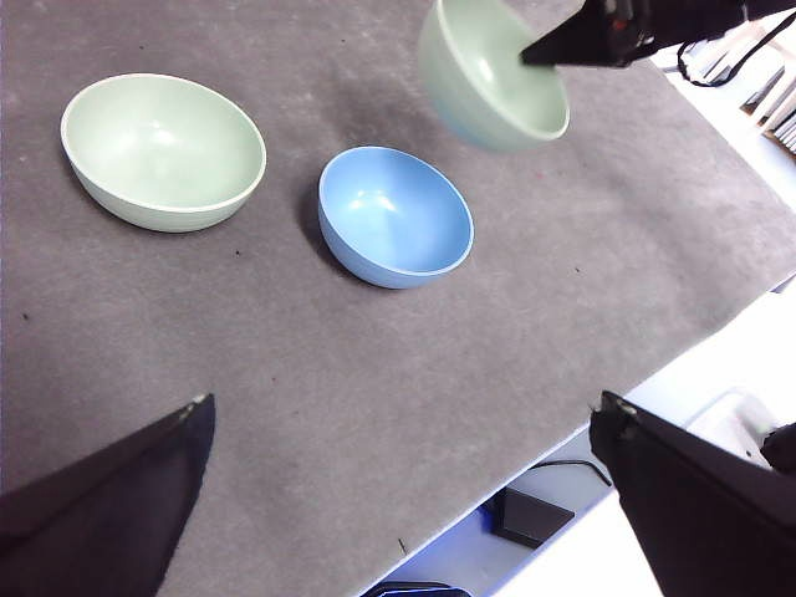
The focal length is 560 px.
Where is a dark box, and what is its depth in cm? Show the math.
Pixel: (529, 515)
Edges: (518, 542), (535, 497)
Size in the image = sqrt((535 - 518)^2 + (542 - 497)^2) = 48 px
True size: about 11.0 cm
Distance = focal length * true size / size in the image = 560 * 11.0 / 48 = 128.3 cm
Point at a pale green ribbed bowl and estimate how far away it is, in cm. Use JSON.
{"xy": [491, 75], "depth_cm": 52.2}
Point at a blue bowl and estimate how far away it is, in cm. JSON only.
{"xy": [396, 215], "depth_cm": 53.3}
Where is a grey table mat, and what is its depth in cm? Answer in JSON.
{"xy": [374, 374], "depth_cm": 44.0}
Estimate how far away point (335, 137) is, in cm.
57.8
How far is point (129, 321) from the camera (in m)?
0.390
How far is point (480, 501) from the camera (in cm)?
41.6
